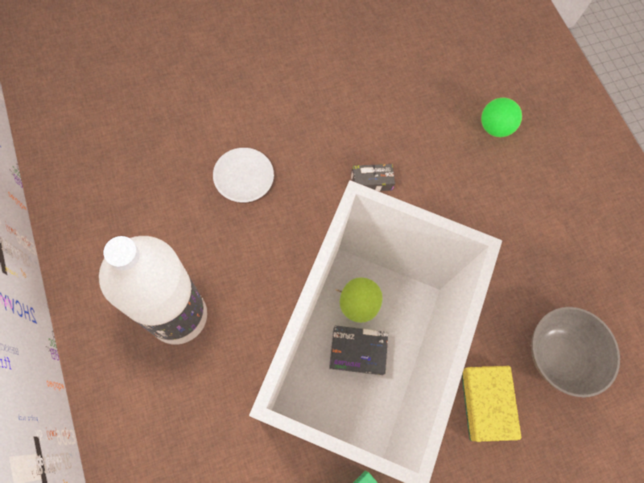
Of the box at <359, 350> and the bottle at <152, 288>, the more remote from the camera is the box.
From the viewpoint of this photo, the surface at <117, 385> is 78.1 cm away.
Relative to the surface at <105, 191>, the surface at <591, 63> is further back by 96.7 cm.
The vector from the bottle at <152, 288> to the bowl at <575, 352> has a length of 64.6 cm.
distance from the surface at <591, 63> to the box at <359, 350> is roughly 156.5 cm
